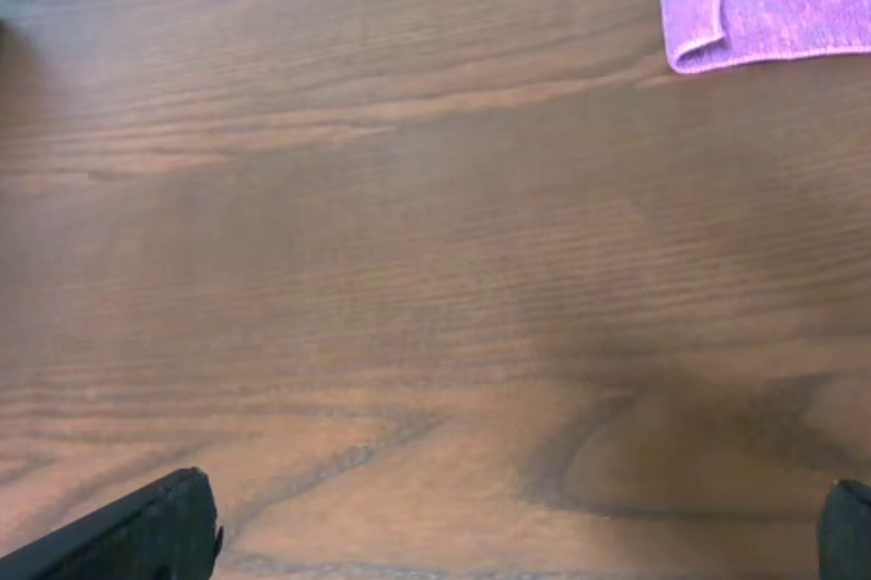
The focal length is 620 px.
Is the purple cloth at x=754, y=10 still farther away than 20 centimetres along the line the tool tip is pointing?
Options: No | Yes
=> Yes
Estimate how far the purple cloth at x=754, y=10 sits to the left or right of the gripper tips.
Options: right by 13.5 centimetres | left by 13.5 centimetres
=> right by 13.5 centimetres
gripper cam: up or down to line up with the purple cloth at x=754, y=10?
Options: down | up
=> up
